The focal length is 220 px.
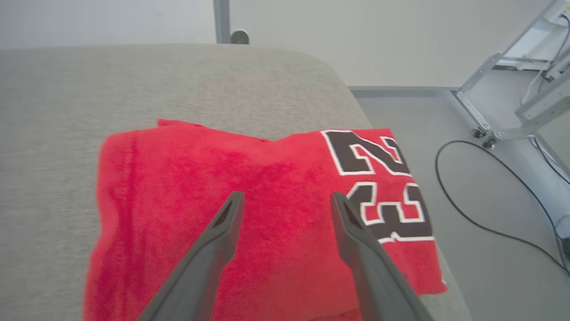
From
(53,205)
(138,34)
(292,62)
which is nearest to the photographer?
(53,205)

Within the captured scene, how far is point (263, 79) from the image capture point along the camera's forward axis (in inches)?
11.53

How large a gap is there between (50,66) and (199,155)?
248 mm

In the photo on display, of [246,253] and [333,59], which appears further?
[333,59]

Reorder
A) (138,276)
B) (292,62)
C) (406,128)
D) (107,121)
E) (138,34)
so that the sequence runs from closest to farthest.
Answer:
(138,276) → (107,121) → (292,62) → (138,34) → (406,128)

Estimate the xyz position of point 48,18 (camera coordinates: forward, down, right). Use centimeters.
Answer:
(34.5, -24.1, -40.1)

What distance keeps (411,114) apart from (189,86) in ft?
3.377

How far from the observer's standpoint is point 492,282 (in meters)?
0.615

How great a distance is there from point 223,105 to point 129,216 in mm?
151

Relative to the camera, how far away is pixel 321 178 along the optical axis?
0.160m

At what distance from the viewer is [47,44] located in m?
0.374

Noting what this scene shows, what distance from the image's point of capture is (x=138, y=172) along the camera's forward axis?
144mm

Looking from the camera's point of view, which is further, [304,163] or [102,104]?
[102,104]

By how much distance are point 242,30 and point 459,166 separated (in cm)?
94.9

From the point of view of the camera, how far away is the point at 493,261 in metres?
0.657

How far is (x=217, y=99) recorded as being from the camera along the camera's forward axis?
0.829ft

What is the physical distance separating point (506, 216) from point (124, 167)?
1.129m

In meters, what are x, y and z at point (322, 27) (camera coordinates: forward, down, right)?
(0.614, -0.373, 0.106)

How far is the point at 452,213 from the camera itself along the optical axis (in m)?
0.764

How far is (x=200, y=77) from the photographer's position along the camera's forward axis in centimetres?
27.2

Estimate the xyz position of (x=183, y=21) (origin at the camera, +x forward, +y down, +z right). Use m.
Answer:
(0.416, -0.268, -0.195)

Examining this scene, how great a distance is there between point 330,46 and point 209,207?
0.662 metres
